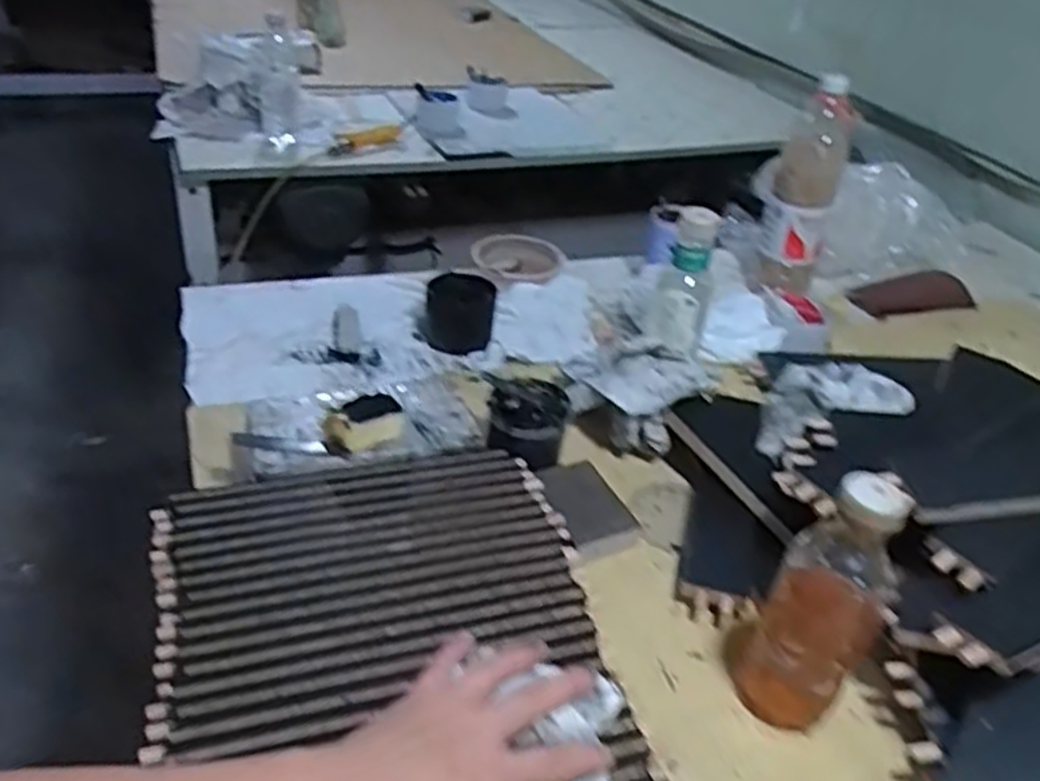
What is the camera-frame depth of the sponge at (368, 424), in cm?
73.7
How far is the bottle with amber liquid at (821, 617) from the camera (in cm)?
59.3
